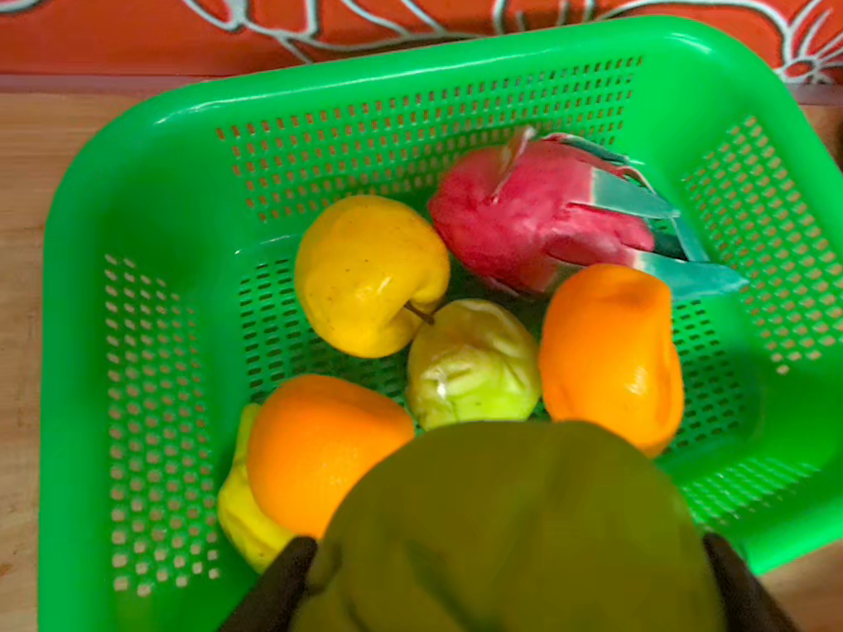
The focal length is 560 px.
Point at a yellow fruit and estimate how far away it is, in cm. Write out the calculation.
Position in the image: (372, 264)
Edge pixels: (320, 335), (415, 212)
Apparent span = √((415 - 320)² + (335 - 212)²) = 155 px
True span ≈ 7.3 cm
Distance from the camera = focal length · true span / apparent span = 560 · 7.3 / 155 = 26.4 cm
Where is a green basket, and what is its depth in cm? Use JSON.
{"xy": [808, 447], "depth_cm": 28.6}
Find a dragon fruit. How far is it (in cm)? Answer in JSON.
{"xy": [549, 206], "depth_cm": 28.4}
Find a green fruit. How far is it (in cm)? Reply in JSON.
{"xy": [471, 354], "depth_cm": 24.3}
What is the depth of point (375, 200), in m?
0.285
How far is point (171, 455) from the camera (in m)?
0.247
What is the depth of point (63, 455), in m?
0.197
